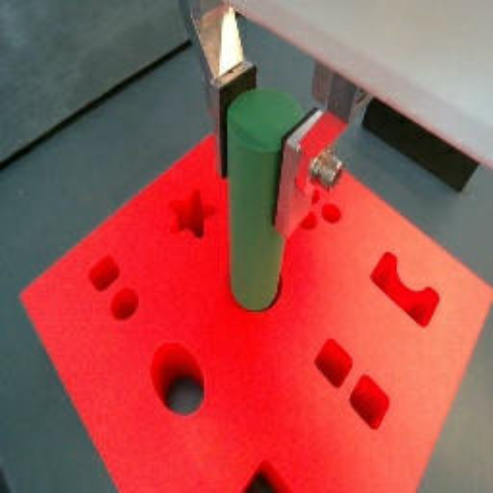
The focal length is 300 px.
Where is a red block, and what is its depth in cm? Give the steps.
Pixel: (349, 380)
Edges: (37, 281), (456, 391)
Size in the image = √((456 - 37)² + (391 - 281)²) = 433 px
Physical size ≈ 26.9 cm
Depth = focal length · physical size / size in the image = 300 · 26.9 / 433 = 18.6 cm
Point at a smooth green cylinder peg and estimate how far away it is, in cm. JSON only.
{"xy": [259, 120], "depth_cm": 12.5}
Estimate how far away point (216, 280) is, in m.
0.204
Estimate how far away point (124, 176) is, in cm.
31.5
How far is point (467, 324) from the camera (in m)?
0.191
